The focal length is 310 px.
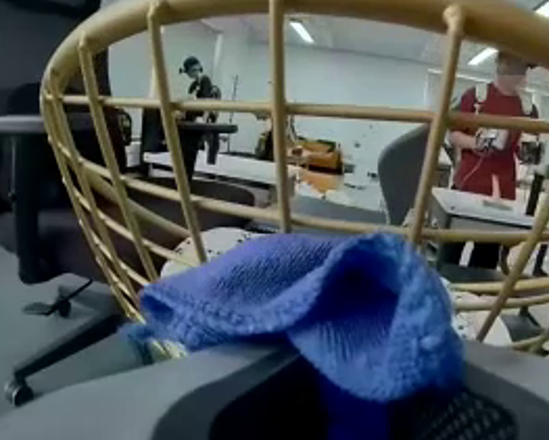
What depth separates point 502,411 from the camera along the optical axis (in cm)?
6.2

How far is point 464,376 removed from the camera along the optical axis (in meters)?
0.069

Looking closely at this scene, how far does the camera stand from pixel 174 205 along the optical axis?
0.767m

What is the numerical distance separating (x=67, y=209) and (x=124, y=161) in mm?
387

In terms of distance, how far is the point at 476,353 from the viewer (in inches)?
2.83

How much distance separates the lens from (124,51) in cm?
357.2

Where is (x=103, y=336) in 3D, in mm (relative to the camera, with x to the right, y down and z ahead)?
(-470, 320, 838)

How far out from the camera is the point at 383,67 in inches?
182.67

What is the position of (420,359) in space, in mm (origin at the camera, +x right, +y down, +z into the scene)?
(33, 34, 68)

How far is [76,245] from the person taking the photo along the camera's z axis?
54.5 centimetres

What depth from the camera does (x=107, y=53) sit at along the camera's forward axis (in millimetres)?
952

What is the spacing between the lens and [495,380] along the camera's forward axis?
0.065 m

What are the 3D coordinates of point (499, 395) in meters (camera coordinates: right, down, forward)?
(0.054, 0.047, 0.063)
